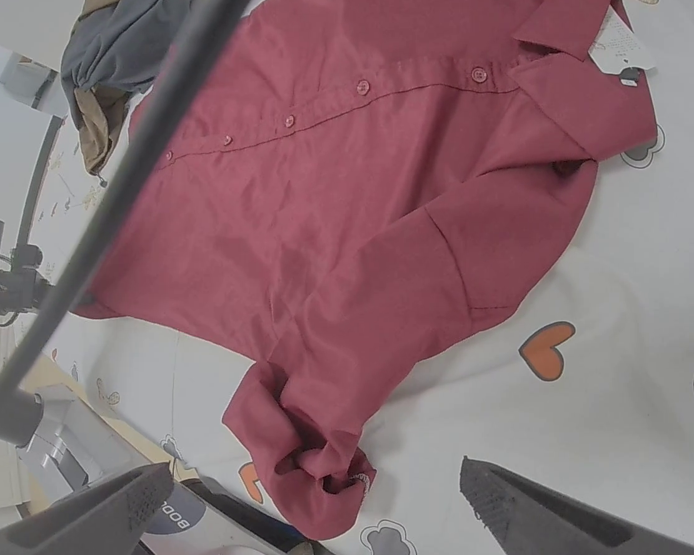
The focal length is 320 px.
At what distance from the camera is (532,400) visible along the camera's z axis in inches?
7.12

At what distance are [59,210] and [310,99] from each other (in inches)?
29.63

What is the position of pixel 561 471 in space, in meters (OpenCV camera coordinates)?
(0.138, 0.117, 0.163)

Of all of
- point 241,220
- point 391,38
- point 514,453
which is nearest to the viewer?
point 514,453

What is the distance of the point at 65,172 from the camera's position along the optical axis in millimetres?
654

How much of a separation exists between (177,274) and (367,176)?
0.236m

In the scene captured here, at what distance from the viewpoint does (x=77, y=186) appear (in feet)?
1.912

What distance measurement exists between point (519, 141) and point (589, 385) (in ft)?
0.526

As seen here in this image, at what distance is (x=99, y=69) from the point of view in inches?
16.89

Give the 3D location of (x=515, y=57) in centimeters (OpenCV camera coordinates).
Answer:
(12.7, -16.5, 20.6)

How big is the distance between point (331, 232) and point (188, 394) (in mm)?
231

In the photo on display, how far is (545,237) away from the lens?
0.597 feet

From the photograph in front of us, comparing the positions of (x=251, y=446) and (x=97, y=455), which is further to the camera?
(x=97, y=455)

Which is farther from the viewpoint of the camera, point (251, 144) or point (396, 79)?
point (251, 144)

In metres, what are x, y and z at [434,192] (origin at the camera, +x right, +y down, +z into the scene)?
(0.061, -0.060, 0.224)

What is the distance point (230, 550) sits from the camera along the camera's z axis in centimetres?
19.0

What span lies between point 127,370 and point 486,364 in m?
0.432

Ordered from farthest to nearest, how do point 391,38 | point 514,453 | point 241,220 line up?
point 241,220 > point 391,38 > point 514,453

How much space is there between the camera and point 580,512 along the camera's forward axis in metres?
0.049

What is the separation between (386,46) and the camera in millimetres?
238

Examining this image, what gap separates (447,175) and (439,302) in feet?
0.296

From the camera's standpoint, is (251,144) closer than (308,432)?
No

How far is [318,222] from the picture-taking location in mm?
268
